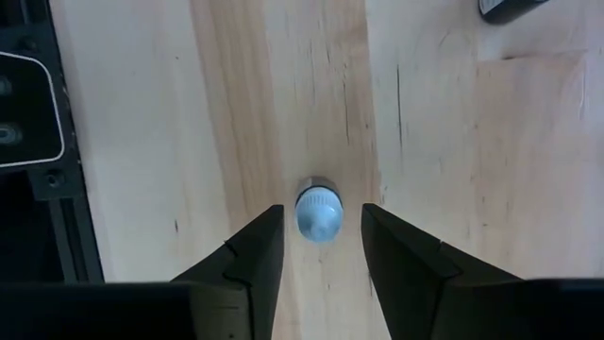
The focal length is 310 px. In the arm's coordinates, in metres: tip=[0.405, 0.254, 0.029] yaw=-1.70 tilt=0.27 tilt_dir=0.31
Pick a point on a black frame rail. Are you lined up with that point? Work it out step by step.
Black frame rail: pixel (68, 178)
Spot straight below the gripper: (329, 220)
Error right in the picture ~ -0.121 m
Error up in the picture ~ 0.009 m
Picture right, in the arm's axes = (cos(yaw), sin(yaw)) = (cos(-1.70), sin(-1.70)) = (-0.129, -0.992)
Picture up, in the arm's axes = (-sin(yaw), cos(yaw)) = (0.992, -0.129)
Move = error right * picture right + error up * picture up = -0.121 * (-0.129, -0.992) + 0.009 * (0.992, -0.129) = (0.025, 0.119) m
Goal = tip + move = (0.405, 0.254) + (0.025, 0.119) = (0.430, 0.373) m
Distance to move = sqrt(0.025**2 + 0.119**2) = 0.122 m
Lined up (within 0.02 m)? 0.122 >= 0.02, so no
